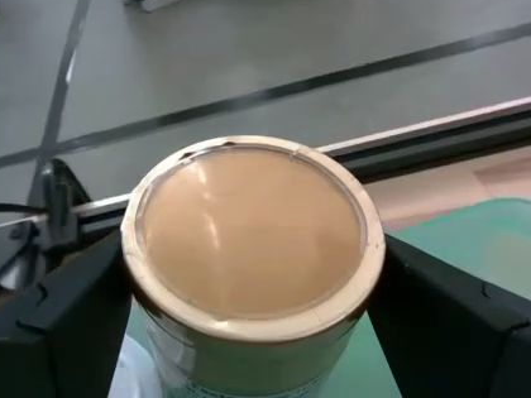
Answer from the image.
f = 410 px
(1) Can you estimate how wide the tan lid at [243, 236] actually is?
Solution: 5.5 cm
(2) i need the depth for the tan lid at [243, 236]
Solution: 9.0 cm
